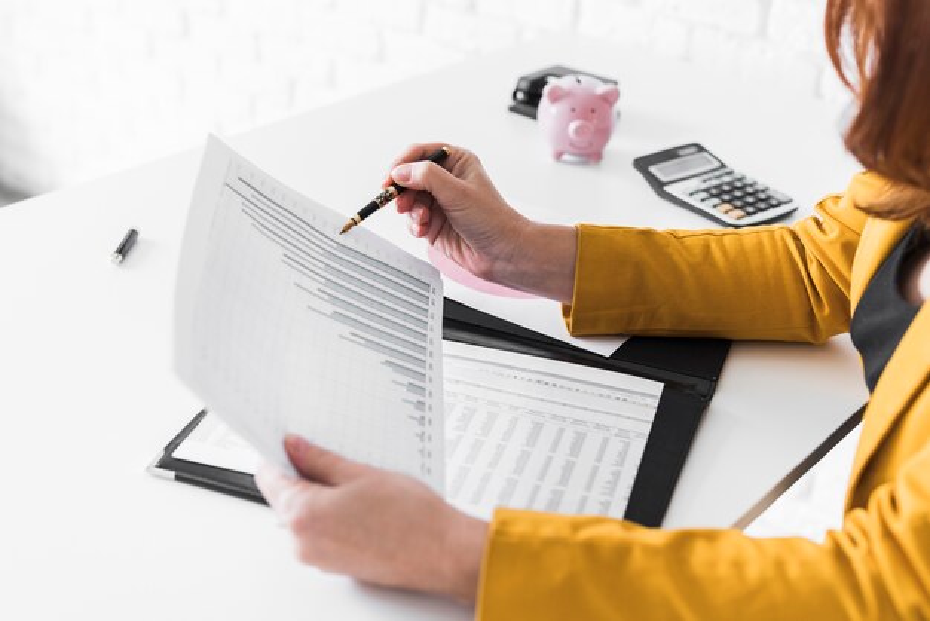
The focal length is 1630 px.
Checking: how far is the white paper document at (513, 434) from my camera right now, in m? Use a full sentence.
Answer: The z-distance from the camera to the white paper document at (513, 434) is 0.910 meters.
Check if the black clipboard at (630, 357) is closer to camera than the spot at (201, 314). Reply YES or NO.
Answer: NO
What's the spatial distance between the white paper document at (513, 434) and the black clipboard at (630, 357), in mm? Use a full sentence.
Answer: Going straight from the white paper document at (513, 434) to the black clipboard at (630, 357) covers 125 millimeters.
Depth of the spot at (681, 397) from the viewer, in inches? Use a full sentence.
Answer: The distance from the camera to the spot at (681, 397) is 37.7 inches.
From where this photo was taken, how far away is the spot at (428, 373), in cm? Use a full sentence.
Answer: From the lens, the spot at (428, 373) is about 91.7 centimeters away.
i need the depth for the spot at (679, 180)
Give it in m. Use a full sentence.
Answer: The distance between the lens and the spot at (679, 180) is 1.231 meters.
